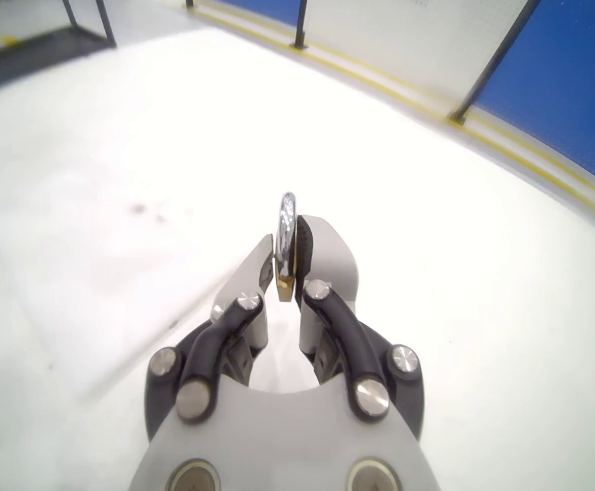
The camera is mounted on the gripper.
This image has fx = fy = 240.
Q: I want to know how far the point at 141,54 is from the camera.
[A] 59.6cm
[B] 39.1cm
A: B
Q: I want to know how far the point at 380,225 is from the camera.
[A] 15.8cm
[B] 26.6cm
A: B
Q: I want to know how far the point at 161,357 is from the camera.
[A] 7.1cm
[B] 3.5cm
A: A
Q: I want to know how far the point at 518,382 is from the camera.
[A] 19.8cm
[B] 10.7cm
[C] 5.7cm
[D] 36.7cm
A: A
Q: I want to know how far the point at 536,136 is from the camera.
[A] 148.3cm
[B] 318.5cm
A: A
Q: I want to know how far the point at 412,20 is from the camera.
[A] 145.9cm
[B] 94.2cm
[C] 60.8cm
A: A
